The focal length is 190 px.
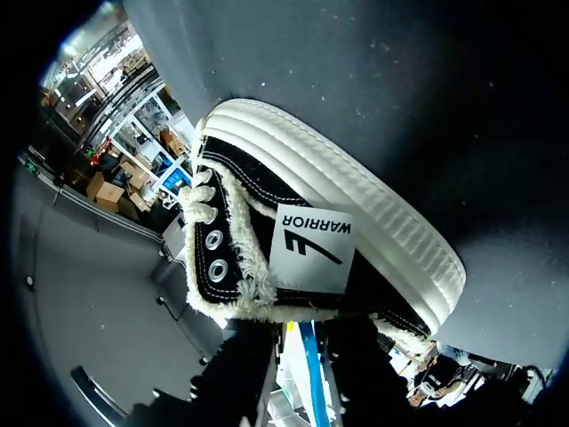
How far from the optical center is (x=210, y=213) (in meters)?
0.102

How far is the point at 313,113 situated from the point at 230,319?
0.108 meters

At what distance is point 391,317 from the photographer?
2.79 inches

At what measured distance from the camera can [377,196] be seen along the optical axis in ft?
0.259

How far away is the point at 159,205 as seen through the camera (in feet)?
8.400

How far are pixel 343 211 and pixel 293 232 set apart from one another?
0.079ft

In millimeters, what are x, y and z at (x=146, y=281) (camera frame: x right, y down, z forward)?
(-2484, 905, 2243)

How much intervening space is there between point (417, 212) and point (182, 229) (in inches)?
143.69

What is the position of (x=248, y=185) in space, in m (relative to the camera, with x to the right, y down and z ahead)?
(-0.027, -0.023, 0.099)

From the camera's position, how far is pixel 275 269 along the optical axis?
0.269 feet

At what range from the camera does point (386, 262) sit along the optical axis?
73mm

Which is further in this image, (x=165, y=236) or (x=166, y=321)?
(x=165, y=236)

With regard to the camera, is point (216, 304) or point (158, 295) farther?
point (158, 295)

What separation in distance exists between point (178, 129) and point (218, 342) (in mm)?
3013

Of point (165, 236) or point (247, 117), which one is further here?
point (165, 236)

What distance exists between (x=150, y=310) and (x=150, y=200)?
164.1 cm

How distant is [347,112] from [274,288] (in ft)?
0.271

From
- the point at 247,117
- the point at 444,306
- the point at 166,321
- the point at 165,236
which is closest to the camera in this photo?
the point at 444,306

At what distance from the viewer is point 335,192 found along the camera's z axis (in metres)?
0.082

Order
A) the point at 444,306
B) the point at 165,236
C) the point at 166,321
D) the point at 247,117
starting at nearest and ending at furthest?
the point at 444,306
the point at 247,117
the point at 166,321
the point at 165,236

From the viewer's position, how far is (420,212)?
0.075m

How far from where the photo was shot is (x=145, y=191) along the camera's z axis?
1881 mm

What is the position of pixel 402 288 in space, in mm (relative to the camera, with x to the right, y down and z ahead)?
(47, 27, 70)
